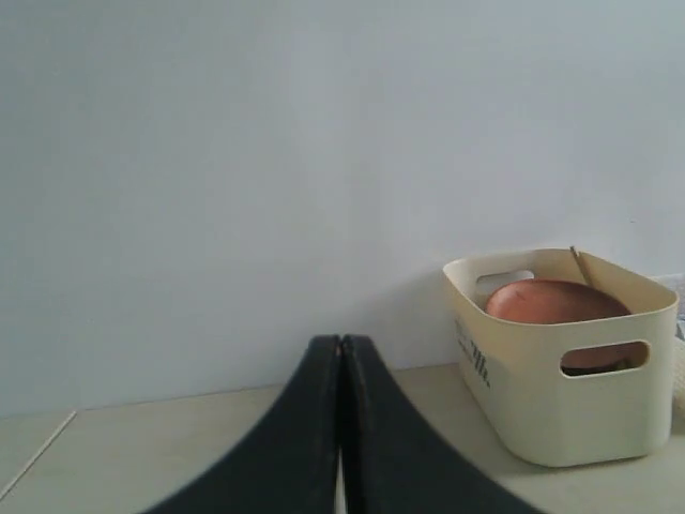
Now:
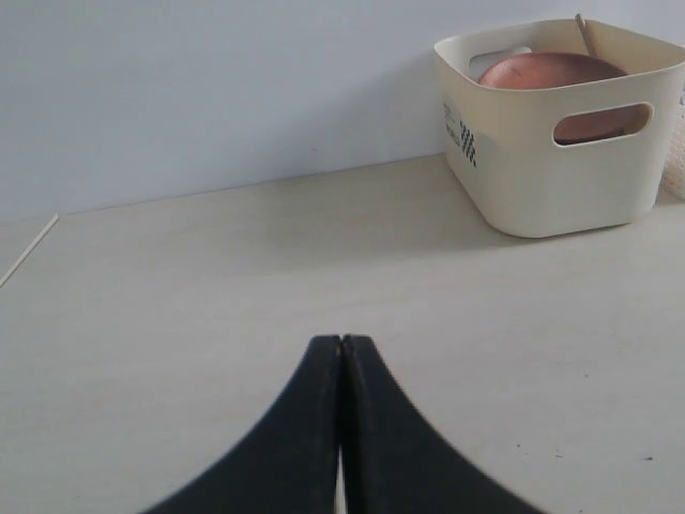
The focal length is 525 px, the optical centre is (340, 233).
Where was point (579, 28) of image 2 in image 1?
[574, 258]
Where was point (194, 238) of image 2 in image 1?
[207, 446]
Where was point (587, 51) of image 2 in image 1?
[584, 280]
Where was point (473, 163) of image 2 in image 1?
[487, 383]
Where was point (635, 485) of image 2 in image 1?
out of view
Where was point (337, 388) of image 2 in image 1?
on the gripper
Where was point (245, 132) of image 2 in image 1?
[267, 336]
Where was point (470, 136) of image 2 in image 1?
[481, 357]
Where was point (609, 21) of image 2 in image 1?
[601, 252]
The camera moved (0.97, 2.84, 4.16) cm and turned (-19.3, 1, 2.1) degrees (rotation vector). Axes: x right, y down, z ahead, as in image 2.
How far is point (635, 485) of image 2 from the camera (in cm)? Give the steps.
Same point in image 1: out of view, so can't triangulate
Depth by eye ≈ 27.6 cm
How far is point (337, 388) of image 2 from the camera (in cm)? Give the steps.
Same point in image 1: it moves with the camera, so can't triangulate
Depth by eye ≈ 9.3 cm
